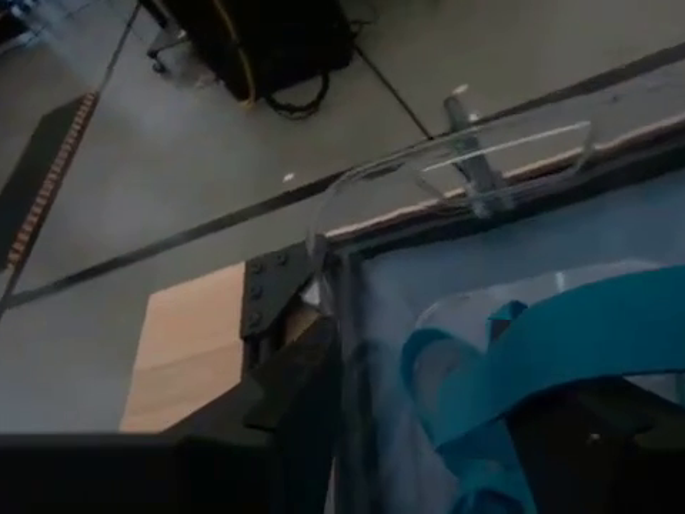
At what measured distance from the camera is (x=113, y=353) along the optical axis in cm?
174.3

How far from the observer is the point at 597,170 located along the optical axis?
254 mm

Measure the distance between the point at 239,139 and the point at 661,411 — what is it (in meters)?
2.221

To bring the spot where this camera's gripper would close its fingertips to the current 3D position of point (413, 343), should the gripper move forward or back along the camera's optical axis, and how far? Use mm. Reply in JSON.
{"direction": "forward", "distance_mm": 140}

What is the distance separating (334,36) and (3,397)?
197.7cm

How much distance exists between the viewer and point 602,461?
0.198 ft

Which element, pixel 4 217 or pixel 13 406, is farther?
pixel 4 217

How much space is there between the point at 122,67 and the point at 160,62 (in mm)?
541

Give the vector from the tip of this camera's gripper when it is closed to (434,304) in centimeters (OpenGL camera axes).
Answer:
(3.6, -0.8, -15.9)

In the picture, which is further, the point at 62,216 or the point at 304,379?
the point at 62,216

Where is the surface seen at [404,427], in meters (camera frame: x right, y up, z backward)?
(0.032, -0.088, -0.237)

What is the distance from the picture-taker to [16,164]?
3103 mm

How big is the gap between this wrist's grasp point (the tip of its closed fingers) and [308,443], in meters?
0.042

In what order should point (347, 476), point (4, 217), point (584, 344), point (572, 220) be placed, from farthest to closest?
point (4, 217)
point (572, 220)
point (347, 476)
point (584, 344)

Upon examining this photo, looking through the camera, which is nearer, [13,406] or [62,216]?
[13,406]

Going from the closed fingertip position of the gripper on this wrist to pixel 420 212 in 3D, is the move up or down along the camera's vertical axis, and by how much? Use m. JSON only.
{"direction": "up", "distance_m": 0.048}

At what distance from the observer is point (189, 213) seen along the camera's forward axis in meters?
2.003

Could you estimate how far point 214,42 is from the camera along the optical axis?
1964 millimetres

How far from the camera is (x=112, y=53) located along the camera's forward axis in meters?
3.508

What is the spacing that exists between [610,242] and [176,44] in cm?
306.9

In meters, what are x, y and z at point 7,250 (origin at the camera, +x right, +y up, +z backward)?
(-1.738, 0.033, -2.525)

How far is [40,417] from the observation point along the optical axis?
1724mm

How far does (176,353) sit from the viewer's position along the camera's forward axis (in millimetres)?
344

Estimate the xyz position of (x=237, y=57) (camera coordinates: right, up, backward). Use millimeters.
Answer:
(-438, 839, -1985)

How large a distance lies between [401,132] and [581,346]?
170.1 centimetres

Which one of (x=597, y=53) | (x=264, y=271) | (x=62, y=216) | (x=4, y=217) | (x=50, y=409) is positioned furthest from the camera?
(x=4, y=217)

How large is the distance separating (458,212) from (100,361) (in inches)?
70.56
